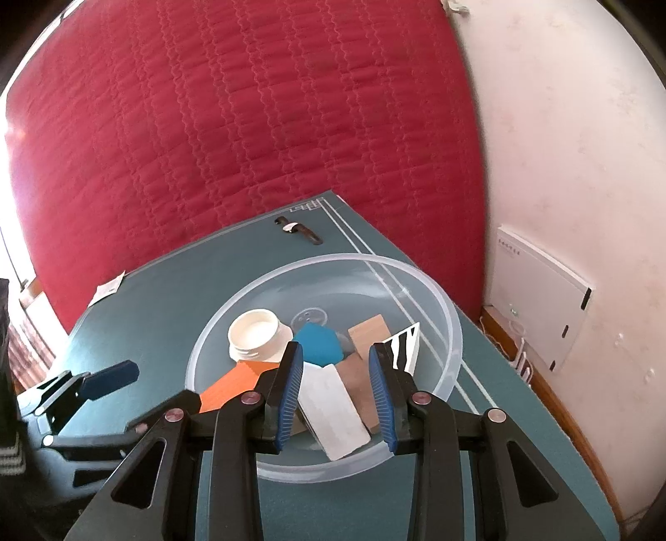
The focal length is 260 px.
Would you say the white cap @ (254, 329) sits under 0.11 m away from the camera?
nope

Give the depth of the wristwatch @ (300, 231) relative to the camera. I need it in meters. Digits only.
0.453

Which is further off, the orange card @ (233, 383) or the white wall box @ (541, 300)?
white wall box

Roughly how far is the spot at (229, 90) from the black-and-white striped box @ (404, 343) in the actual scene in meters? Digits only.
0.648

